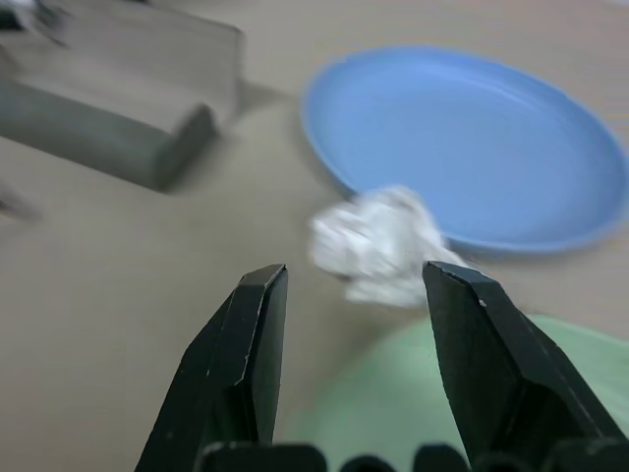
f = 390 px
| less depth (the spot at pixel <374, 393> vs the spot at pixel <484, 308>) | the spot at pixel <484, 308> |
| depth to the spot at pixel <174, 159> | 20 cm |
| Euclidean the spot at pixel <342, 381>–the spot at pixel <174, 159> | 14 cm |
